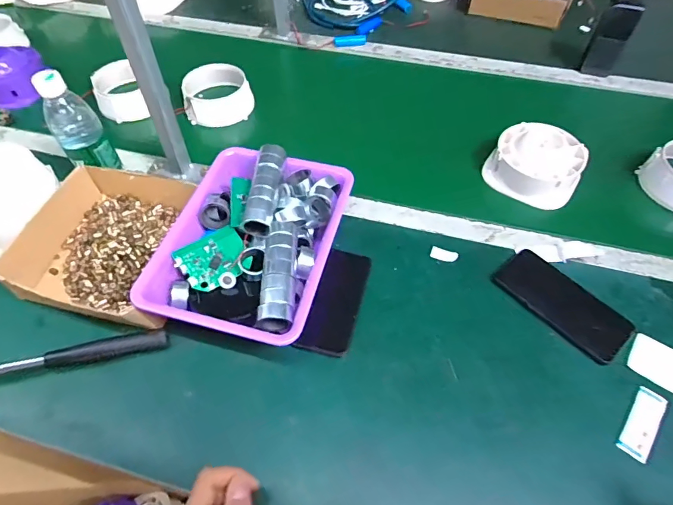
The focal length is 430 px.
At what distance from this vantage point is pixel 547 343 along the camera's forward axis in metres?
0.51

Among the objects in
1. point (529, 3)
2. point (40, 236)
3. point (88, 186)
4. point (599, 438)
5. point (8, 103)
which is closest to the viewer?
point (599, 438)

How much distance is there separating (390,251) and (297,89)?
1.835ft

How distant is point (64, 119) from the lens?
1.872ft

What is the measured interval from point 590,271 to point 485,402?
23.8cm

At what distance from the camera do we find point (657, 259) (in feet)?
1.83

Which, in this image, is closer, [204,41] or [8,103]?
[8,103]

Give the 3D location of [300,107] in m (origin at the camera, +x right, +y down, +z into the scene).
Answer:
(-0.084, -0.341, 1.002)

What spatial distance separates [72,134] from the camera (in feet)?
1.92

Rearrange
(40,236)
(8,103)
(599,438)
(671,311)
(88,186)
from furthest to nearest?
1. (8,103)
2. (88,186)
3. (40,236)
4. (671,311)
5. (599,438)

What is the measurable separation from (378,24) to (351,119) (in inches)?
8.66

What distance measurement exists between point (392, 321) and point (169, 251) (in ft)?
0.94

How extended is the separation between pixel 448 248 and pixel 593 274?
188mm

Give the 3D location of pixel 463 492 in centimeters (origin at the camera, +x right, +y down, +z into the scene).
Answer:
(13.0, 24.5, 43.6)

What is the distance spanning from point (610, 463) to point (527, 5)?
0.94m

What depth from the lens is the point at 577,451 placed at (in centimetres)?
44.0

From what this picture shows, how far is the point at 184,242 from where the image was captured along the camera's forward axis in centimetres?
54.0

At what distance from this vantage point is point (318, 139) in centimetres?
103.8

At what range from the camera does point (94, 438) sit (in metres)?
0.46

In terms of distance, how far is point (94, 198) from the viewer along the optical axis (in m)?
0.63

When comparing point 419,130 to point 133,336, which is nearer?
point 133,336

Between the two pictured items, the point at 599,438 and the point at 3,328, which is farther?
the point at 3,328

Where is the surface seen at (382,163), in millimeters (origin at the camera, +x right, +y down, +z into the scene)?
(117, -224, 1075)
